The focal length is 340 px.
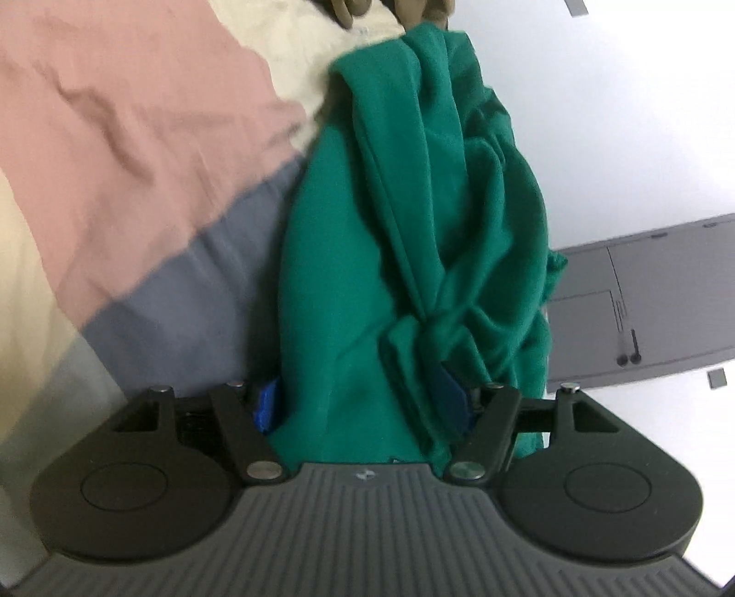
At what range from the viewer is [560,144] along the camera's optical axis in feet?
4.961

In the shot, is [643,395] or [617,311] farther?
[617,311]

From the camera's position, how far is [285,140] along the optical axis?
0.718ft

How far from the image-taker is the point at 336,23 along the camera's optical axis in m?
0.298

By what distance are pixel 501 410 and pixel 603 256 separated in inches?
86.92

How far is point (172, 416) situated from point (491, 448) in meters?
0.079

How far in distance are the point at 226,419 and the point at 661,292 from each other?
6.744ft

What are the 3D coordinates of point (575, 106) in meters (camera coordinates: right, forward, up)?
(1.050, 1.325, 0.985)

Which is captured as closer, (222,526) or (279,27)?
(222,526)

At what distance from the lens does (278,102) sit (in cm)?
20.8

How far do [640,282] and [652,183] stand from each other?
1.968 feet

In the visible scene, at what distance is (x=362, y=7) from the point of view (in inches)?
11.25

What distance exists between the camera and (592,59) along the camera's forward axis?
3.615ft

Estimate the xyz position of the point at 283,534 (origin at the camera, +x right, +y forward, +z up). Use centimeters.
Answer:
(-1.4, 4.5, -3.8)

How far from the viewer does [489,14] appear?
3.705 feet

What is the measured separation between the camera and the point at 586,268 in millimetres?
1777

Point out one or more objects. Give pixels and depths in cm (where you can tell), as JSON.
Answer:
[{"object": "green garment", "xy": [413, 220]}, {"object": "grey door", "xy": [652, 302], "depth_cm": 136.1}]
